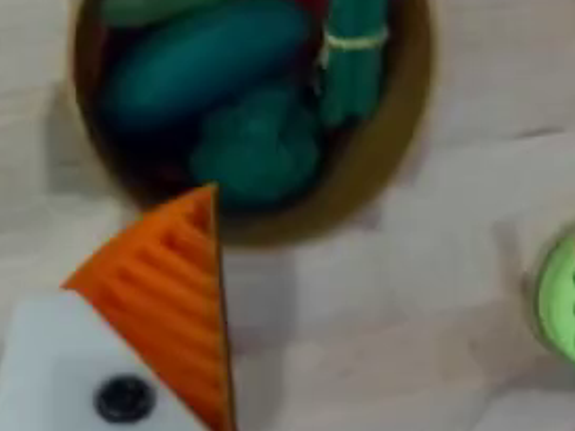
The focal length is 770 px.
The real width of the vegetable is roughly 3.6 cm.
As far as I can tell, the vegetable is 29.8 cm from the camera.
The estimated distance from the bucket located at (251, 51) to the vegetable located at (209, 57) is 1.7 cm.
From the lens, the bucket is about 30.1 cm away.
The physical length of the vegetable comes to roughly 8.8 cm.
